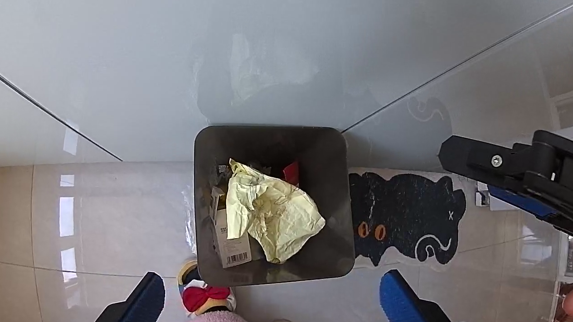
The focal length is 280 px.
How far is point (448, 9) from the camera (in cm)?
10.7
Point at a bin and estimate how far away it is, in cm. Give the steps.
Pixel: (273, 277)
Endpoints: (194, 208), (350, 196)
Span in pixels = sqrt((350 - 194)^2 + (208 - 196)^2) = 156 px
Real span ≈ 20.1 cm
Depth = focal length * real span / span in pixels = 280 * 20.1 / 156 = 36.1 cm
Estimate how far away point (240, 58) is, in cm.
18.7
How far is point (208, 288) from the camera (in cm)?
59.7
